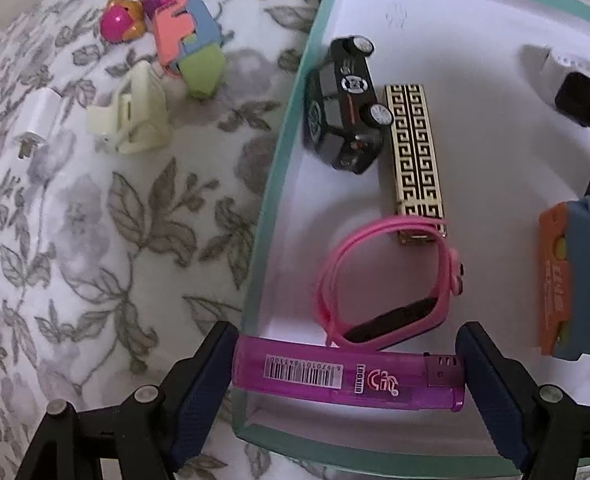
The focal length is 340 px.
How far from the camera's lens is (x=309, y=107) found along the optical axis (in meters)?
0.148

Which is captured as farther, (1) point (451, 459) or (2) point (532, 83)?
(2) point (532, 83)

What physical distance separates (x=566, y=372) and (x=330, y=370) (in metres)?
0.129

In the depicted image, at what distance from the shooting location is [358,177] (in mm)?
162

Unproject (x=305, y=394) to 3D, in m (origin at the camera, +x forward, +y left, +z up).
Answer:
(0.102, -0.002, -0.050)

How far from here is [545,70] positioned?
0.143 meters

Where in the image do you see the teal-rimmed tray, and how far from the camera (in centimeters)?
(286, 167), 15.1 centimeters

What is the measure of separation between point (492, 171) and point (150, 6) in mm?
278

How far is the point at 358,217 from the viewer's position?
158 millimetres

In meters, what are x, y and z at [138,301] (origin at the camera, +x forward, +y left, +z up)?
(0.175, 0.090, -0.034)

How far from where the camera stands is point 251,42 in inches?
7.80

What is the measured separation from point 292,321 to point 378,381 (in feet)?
0.210

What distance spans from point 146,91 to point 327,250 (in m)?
0.139

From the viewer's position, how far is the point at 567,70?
0.404ft

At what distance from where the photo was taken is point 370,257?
153mm

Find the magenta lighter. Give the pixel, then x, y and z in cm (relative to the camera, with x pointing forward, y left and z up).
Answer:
(347,379), at (10.0, -1.5, -4.4)

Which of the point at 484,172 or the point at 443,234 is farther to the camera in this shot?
the point at 484,172

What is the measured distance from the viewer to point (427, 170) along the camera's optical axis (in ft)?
0.460

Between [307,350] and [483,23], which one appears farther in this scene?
[483,23]

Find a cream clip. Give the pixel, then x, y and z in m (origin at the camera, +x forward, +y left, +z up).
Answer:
(131, 118), at (0.164, 0.093, 0.066)
